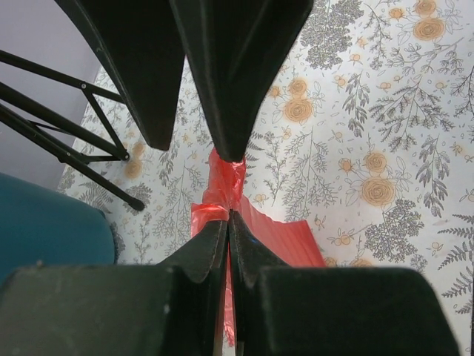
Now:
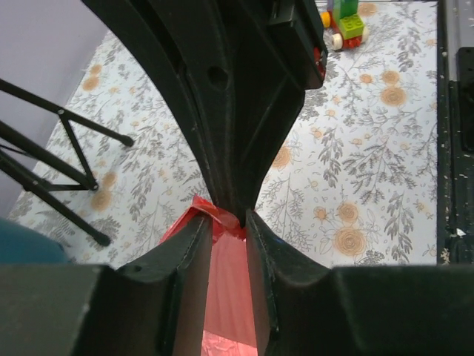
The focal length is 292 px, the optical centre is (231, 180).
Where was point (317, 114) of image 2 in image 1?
[340, 61]
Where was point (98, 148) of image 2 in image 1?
[126, 120]
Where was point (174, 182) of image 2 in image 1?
[198, 145]
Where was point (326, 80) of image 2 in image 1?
[350, 21]
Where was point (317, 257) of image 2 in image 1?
[343, 209]
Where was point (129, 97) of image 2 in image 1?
hidden
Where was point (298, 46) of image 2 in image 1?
moved
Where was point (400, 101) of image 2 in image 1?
[436, 33]
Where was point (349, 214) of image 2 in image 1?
[377, 164]
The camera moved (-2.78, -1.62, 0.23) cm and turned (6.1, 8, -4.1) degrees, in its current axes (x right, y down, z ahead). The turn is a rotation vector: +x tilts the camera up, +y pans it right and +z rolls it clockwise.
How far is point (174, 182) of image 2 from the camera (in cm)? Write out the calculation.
Match in image 1: (198, 145)
Lens distortion: small
Corrected for the turn = (198, 145) rotated by (-6.1, -8, 4.1) degrees = (158, 172)
Disparity in x = 158 - 174 = -16 px
Pixels from centre = 158 - 231 = -73 px
Depth = (focal length · move right - pixels from centre · move ahead) / disparity = (292 · (-2.78) - (-73) · 0.23) / (-16) = (-811.76 - (-16.79)) / (-16) = -794.97 / (-16) = 49.7 cm
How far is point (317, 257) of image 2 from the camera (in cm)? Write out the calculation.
Match in image 1: (343, 209)
Lens distortion: small
Corrected for the turn = (343, 209) rotated by (-6.1, -8, 4.1) degrees = (296, 245)
Disparity in x = 296 - 317 = -21 px
Pixels from centre = 296 - 231 = 65 px
Depth = (focal length · move right - pixels from centre · move ahead) / disparity = (292 · (-2.78) - 65 · 0.23) / (-21) = (-811.76 - 14.95) / (-21) = -826.71 / (-21) = 39.4 cm
